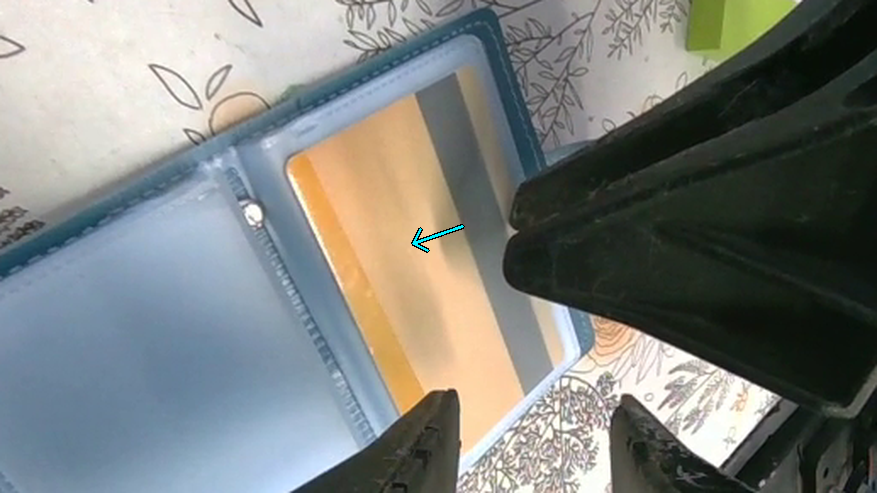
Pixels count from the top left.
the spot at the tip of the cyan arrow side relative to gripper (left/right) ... Left.
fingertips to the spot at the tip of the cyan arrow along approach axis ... 0.035 meters.
